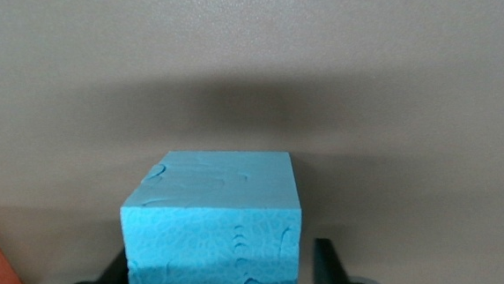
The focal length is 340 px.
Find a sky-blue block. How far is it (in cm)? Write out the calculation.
Pixel: (211, 220)
Edge pixels: (124, 240), (299, 240)
Apparent size = 299 − 124 = 175 px
Actual size ≈ 5.7 cm
Distance from the camera = focal length × actual size / apparent size = 340 × 5.7 / 175 = 11.1 cm
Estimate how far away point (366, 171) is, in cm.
17.0
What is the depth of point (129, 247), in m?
0.111
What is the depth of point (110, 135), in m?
0.166
